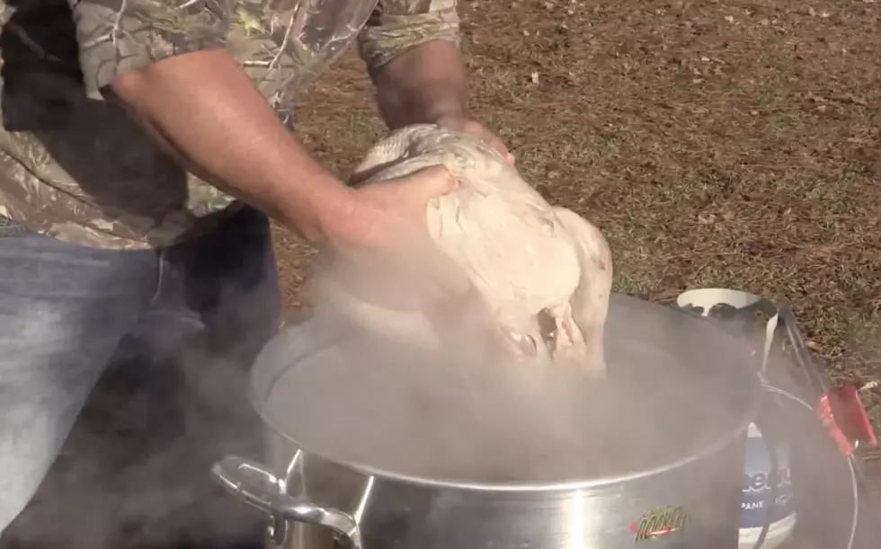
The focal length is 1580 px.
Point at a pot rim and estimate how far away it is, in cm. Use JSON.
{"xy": [518, 487], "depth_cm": 125.0}
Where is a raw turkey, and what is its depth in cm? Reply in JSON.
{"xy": [500, 252], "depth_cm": 139.5}
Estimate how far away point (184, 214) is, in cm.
168.4
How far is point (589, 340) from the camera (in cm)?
147.0
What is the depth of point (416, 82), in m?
1.754
